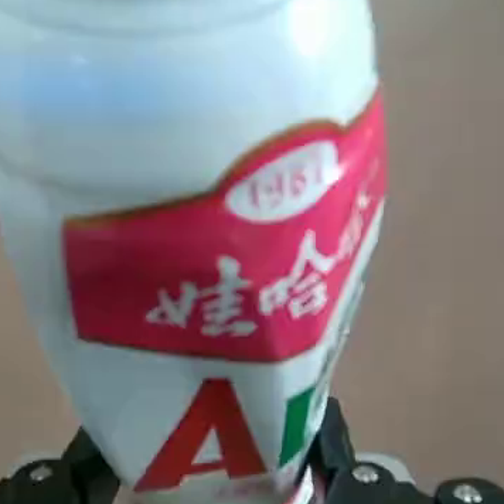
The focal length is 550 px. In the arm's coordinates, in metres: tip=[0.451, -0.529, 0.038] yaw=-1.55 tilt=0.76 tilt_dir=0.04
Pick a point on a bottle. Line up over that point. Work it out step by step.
Bottle: pixel (164, 67)
Spot straight below the gripper: (221, 422)
Gap right in the picture ≈ 0.004 m
Gap up in the picture ≈ -0.007 m, after correcting for the viewing angle (in raw pixels, the point is above the landing spot)
Picture right, in the arm's axes = (cos(yaw), sin(yaw)) = (cos(-1.55), sin(-1.55)) = (0.021, -1.000)
Picture up, in the arm's axes = (-sin(yaw), cos(yaw)) = (1.000, 0.021)
Move = gap right × picture right + gap up × picture up = 0.004 × (0.021, -1.000) + (-0.007) × (1.000, 0.021) = (-0.007, -0.004) m
New position = tip + move = (0.451, -0.529) + (-0.007, -0.004) = (0.444, -0.533) m
Distance to move = √((-0.007)² + (-0.004)²) = 0.008 m
Lined up to begin with (within 0.02 m)? 0.008 < 0.02, so yes
